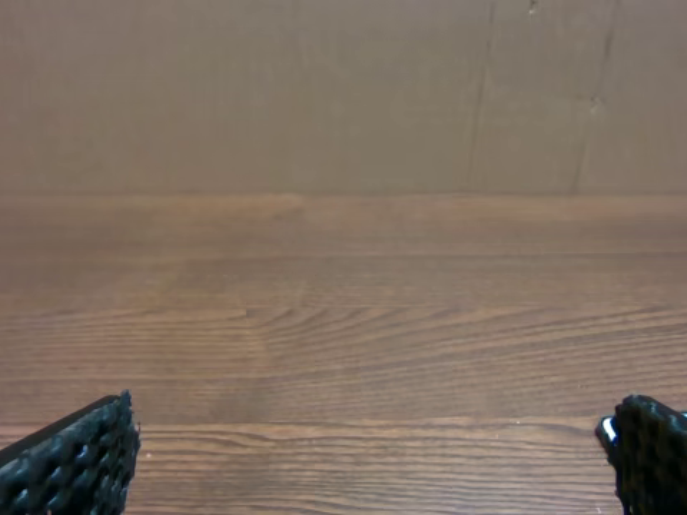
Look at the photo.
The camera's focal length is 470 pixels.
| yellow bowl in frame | No. |
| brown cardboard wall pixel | 361,86 |
